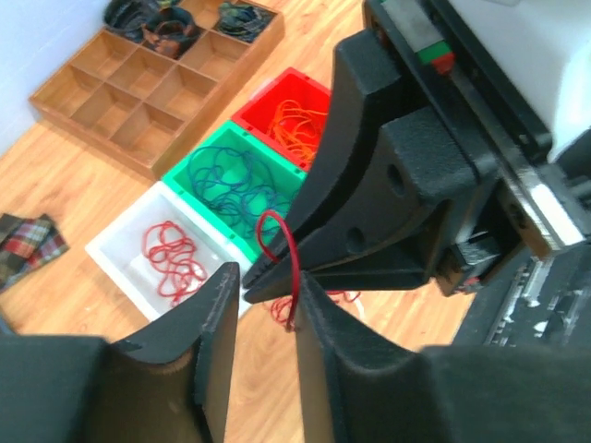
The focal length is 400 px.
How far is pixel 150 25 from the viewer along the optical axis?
0.625m

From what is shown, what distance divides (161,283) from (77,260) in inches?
5.18

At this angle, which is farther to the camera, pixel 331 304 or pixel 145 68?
pixel 145 68

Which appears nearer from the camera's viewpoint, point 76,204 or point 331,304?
point 331,304

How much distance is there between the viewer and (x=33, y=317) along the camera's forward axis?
1.617 feet

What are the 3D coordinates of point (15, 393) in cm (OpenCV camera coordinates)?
(-2.2, 1.4, 3.0)

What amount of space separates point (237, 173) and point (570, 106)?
512 mm

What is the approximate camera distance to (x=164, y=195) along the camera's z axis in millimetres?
476

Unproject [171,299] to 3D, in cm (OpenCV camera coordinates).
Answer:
(-15.8, 9.9, 49.4)

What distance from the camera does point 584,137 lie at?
0.350 ft

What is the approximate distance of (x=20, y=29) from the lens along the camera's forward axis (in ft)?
1.801

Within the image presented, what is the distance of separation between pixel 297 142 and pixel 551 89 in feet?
1.618

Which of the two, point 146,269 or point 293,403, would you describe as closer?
point 293,403

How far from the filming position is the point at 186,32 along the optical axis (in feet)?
2.033

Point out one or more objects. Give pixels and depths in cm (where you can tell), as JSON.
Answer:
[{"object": "red cable", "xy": [295, 269]}, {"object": "green bin", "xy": [195, 166], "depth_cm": 50.4}, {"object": "red bin", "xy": [275, 87], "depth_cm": 54.4}]

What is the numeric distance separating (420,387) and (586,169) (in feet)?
0.337

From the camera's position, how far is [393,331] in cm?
47.4

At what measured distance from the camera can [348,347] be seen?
0.078 meters
